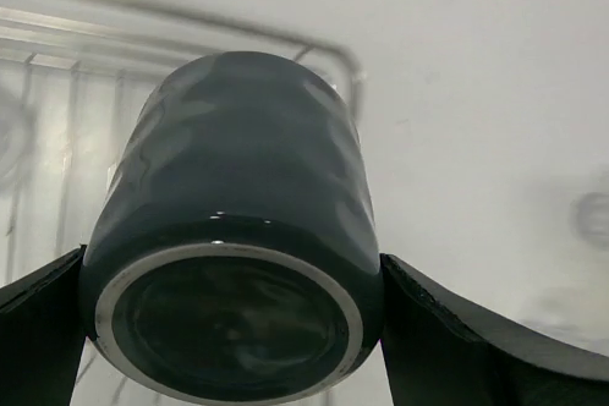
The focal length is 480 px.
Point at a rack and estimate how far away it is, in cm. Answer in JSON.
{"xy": [78, 51], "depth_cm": 35.3}
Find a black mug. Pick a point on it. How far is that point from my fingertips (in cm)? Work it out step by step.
Where the fingertips would meet: at (236, 261), depth ~ 14.9 cm
Black mug: at (230, 281), depth ~ 11.4 cm
Forward = object depth - fingertip depth = 11.4 - 14.9 = -3.5 cm
Right of the fingertips ~ 0.0 cm
Down from the fingertips ~ 0.1 cm
Straight-line distance = sqrt(forward**2 + right**2 + down**2) = sqrt((-3.5)**2 + 0.0**2 + 0.1**2) = 3.5 cm
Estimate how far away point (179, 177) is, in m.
0.12
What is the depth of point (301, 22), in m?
0.41
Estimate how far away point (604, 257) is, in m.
0.52
